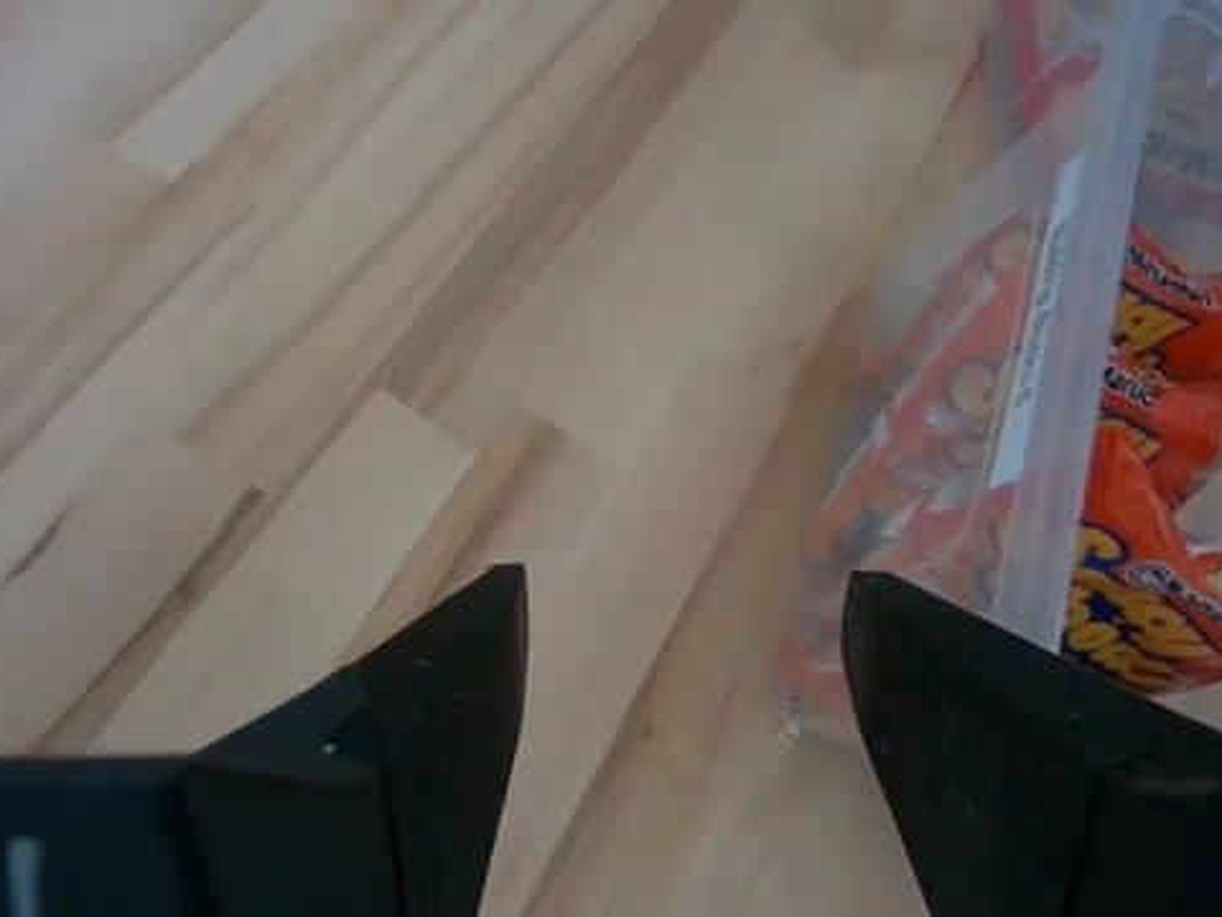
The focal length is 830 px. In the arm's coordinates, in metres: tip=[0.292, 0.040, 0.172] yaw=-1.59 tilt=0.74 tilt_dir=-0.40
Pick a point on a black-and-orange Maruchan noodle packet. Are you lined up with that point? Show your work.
Black-and-orange Maruchan noodle packet: pixel (1190, 615)
Where the gripper would land if lowered straight down: (473, 694)
Error right in the picture ≈ 0.161 m
Error up in the picture ≈ 0.014 m
Picture right, in the arm's axes = (cos(yaw), sin(yaw)) = (cos(-1.59), sin(-1.59)) = (-0.019, -1.000)
Picture up, in the arm's axes = (-sin(yaw), cos(yaw)) = (1.000, -0.019)
Move = error right × picture right + error up × picture up = 0.161 × (-0.019, -1.000) + 0.014 × (1.000, -0.019) = (0.011, -0.161) m
Goal = tip + move = (0.292, 0.040) + (0.011, -0.161) = (0.303, -0.121) m
Distance to move = √(0.011² + (-0.161)²) = 0.161 m
Lined up (within 0.02 m)? 0.161 ≥ 0.02, so no
